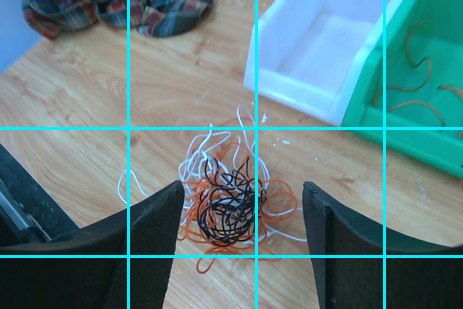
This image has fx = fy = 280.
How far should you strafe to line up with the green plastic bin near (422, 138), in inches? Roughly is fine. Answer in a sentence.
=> It's 6 inches to the right.
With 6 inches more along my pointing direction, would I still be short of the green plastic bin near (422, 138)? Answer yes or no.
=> No.
